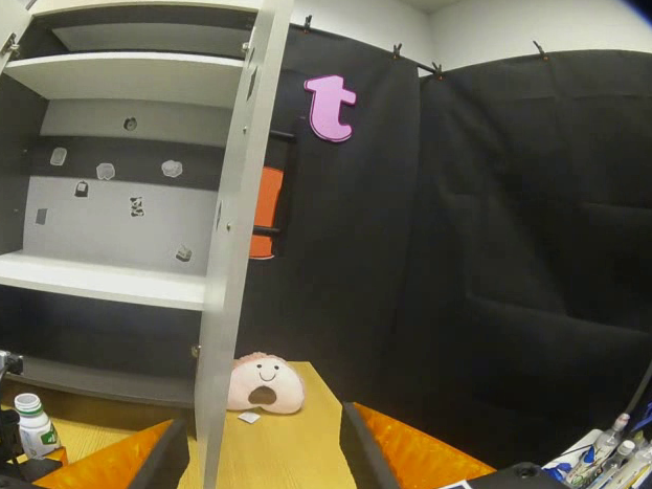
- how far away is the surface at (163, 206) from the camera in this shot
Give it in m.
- Looks like 0.738 meters.
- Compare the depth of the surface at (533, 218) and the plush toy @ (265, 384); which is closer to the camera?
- The plush toy @ (265, 384) is the nearer one.
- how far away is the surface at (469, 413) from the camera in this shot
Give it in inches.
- Estimated at 37.0 inches.
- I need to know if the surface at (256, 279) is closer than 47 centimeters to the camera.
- no
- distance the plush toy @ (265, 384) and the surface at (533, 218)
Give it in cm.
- My estimate is 94.6 centimeters.
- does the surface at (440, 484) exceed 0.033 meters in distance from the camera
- yes
